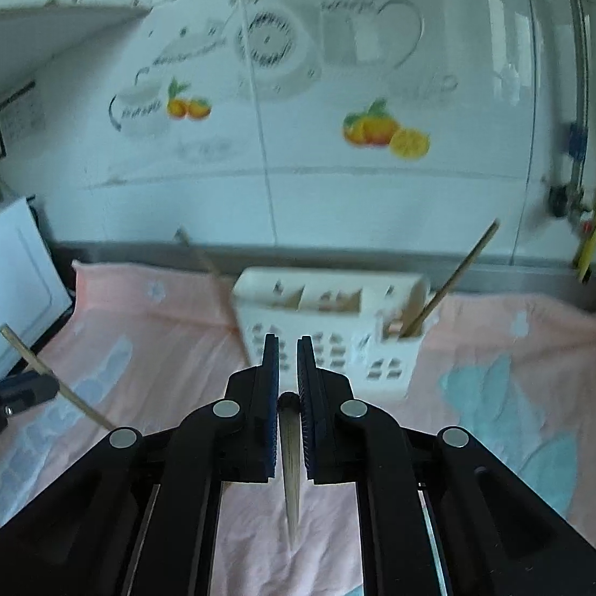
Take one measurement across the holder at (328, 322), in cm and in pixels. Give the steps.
Real size: about 18.7 cm
Edge pixels: (240, 329), (422, 338)
Size in the image = sqrt((422 - 240)^2 + (338 - 329)^2) = 182 px
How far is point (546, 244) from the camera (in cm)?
34.4
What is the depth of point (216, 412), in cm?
7.7
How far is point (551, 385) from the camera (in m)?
0.305
